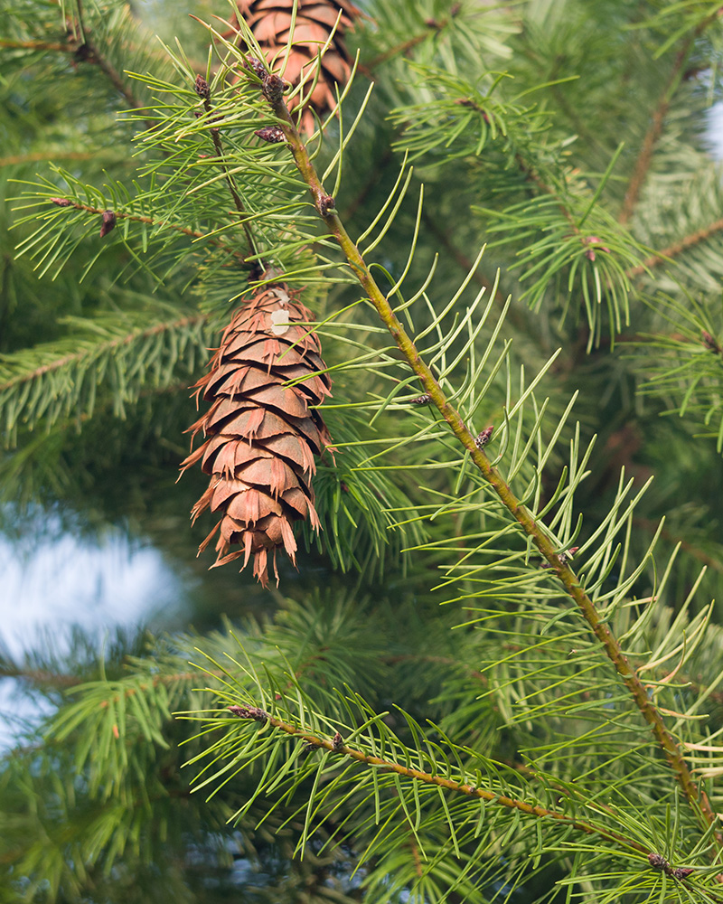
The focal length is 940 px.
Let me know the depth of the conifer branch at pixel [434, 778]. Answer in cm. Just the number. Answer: 22.8
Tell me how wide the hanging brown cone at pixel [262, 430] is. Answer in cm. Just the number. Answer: 3.5
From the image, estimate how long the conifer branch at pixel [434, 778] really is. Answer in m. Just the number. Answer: 0.106
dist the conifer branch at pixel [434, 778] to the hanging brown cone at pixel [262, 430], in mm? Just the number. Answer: 95
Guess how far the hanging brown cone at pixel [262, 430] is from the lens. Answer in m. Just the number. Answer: 0.236
